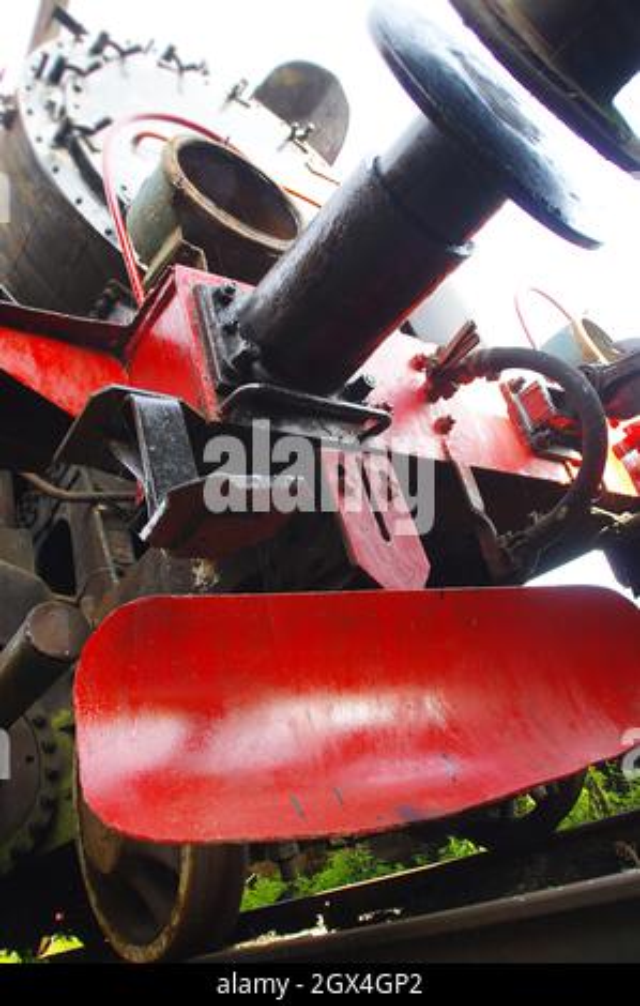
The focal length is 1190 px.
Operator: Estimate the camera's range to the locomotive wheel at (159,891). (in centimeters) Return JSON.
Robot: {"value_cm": 278.2}
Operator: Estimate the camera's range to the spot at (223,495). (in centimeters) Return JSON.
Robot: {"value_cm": 215.9}
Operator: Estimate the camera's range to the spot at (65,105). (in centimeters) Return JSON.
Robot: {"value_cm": 348.4}
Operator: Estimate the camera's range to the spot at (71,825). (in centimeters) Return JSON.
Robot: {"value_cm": 297.9}
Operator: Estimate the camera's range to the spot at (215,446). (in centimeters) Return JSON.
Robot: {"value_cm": 248.9}
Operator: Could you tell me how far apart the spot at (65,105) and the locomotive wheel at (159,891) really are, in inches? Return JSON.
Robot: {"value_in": 87.6}
